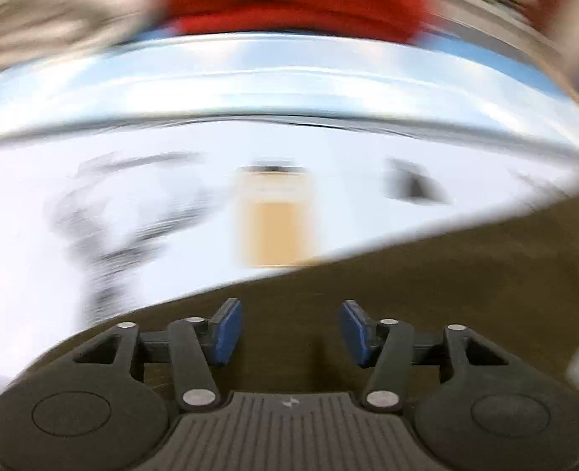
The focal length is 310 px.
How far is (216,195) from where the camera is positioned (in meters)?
0.33

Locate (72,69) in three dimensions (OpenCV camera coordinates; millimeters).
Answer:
(-428, -322, 445)

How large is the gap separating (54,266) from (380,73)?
584 mm

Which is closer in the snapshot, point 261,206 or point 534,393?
point 534,393

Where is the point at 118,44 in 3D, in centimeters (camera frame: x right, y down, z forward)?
(-36.3, -40.1, 50.4)

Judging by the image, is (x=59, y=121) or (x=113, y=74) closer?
(x=59, y=121)

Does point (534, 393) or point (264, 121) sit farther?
point (264, 121)

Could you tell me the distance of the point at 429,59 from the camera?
590 millimetres

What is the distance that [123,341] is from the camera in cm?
8.3

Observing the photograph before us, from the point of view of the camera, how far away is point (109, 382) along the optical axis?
2.35 inches

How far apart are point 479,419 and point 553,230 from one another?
414 mm

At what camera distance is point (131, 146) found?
349 millimetres

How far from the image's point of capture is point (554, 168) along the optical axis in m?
0.47

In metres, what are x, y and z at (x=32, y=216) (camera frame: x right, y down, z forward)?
(-0.299, -0.020, 0.276)

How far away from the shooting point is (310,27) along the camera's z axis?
22.89 inches

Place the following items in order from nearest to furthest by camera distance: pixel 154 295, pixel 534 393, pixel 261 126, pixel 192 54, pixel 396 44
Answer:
pixel 534 393 → pixel 154 295 → pixel 261 126 → pixel 192 54 → pixel 396 44

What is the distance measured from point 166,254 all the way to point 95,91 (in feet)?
1.13

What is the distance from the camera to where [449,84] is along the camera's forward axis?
542 millimetres

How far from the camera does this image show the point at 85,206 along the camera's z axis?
0.965 feet

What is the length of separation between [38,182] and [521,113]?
36.49 inches

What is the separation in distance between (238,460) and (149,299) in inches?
9.46

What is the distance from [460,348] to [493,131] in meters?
0.58

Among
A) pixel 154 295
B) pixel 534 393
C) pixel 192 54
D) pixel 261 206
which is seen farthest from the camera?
pixel 192 54
